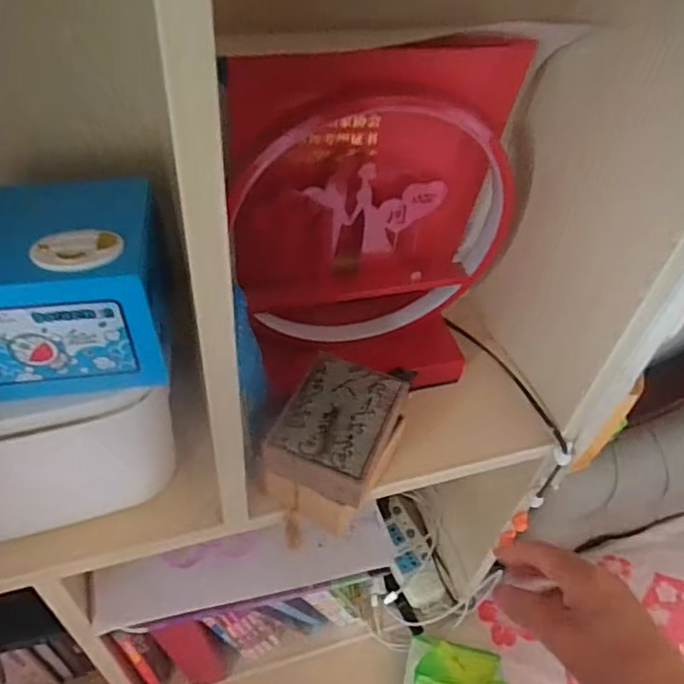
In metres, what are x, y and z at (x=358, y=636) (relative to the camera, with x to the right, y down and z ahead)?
(0.023, 0.419, 0.868)

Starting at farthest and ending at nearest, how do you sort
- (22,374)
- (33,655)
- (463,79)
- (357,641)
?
(357,641) > (33,655) > (463,79) > (22,374)

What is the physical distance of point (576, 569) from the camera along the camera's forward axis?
382 millimetres

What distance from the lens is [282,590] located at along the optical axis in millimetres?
614

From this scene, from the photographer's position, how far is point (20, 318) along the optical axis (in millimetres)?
334

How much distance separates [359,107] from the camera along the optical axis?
431mm

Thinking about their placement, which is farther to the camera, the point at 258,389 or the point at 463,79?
the point at 258,389

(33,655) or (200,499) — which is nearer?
(200,499)

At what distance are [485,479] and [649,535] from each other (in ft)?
2.055

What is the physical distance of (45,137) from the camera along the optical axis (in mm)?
411

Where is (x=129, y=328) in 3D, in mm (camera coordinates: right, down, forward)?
(-121, -8, 349)

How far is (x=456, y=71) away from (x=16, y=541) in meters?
0.477

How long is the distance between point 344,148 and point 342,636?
69.5cm

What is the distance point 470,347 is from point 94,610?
439 millimetres

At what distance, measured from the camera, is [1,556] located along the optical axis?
1.521ft

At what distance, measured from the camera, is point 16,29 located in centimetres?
37.6

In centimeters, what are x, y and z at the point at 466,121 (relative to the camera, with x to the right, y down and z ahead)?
(9.4, -16.6, 46.1)

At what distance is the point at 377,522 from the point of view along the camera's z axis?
664 mm

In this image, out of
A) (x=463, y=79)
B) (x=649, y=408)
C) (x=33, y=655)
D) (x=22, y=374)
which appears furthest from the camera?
(x=649, y=408)

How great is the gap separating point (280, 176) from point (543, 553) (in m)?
0.320

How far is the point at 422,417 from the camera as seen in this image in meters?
0.586

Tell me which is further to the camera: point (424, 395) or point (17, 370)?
point (424, 395)

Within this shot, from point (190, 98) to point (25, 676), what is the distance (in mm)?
715
